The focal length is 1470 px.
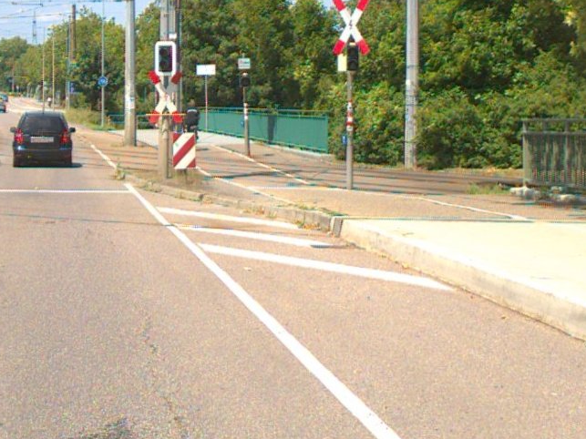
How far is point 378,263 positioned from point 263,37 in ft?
129

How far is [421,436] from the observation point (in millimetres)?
7464

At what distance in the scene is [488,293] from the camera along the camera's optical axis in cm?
1377

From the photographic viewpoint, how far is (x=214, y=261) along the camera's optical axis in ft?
54.1

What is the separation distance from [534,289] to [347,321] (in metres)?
1.74

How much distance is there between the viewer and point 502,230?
17664 mm

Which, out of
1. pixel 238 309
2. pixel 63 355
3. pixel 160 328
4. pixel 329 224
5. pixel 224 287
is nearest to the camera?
pixel 63 355

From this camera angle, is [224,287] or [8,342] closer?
[8,342]

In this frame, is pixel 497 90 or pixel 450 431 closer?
pixel 450 431

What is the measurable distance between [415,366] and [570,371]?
97 cm

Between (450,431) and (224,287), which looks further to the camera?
(224,287)

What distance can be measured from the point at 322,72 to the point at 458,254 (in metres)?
40.2

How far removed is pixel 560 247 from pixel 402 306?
3295 mm

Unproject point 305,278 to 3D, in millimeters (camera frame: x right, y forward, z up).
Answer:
(114, 14895, -557)

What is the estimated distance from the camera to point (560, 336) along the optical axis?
1121 cm

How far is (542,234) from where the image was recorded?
17.0 m

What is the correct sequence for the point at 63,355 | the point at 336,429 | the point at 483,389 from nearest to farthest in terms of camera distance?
the point at 336,429 < the point at 483,389 < the point at 63,355

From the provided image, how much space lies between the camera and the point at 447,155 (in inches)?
1668

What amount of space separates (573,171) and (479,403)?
1735cm

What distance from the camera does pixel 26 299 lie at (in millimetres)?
12645

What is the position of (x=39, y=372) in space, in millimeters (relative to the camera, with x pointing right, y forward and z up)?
(-1571, 9114, -915)

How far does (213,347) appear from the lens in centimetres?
1022

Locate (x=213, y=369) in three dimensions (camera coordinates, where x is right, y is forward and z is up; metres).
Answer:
(-0.51, 9.39, -0.90)
